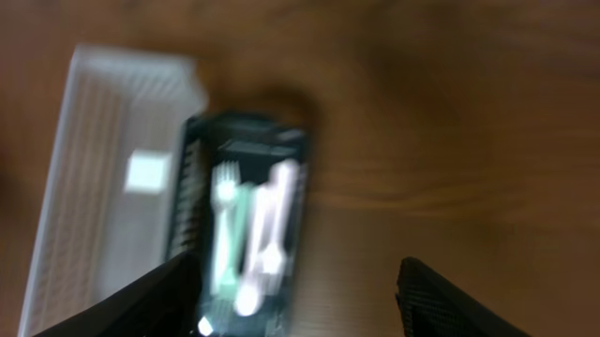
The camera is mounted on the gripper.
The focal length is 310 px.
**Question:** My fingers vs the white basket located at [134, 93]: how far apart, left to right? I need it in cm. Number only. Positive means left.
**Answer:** 21.1

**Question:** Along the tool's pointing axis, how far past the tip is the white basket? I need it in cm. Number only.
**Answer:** 31.9

